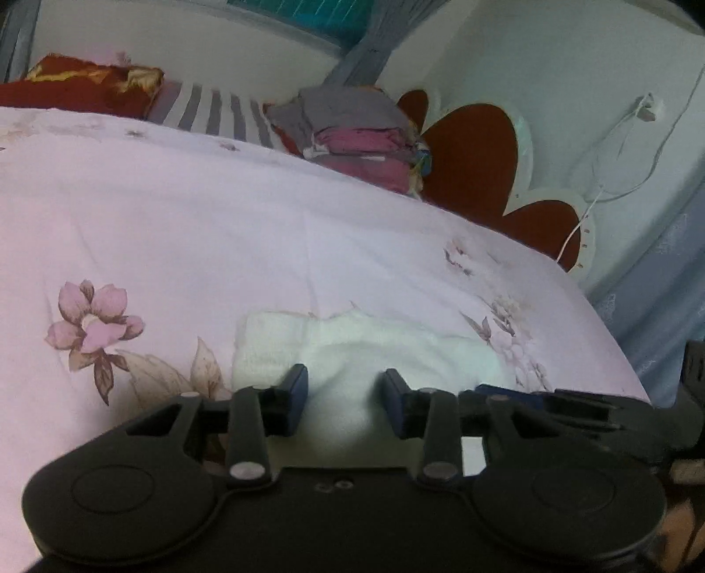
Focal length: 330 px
closer one? the spot at pixel <402, 293> / the spot at pixel <401, 43>

the spot at pixel <402, 293>

Depth to the spot at pixel <112, 214>, please.

159 mm

Roughly how far is the spot at pixel <402, 293> from the spot at pixel <332, 77> in the actual scene?

1650 mm

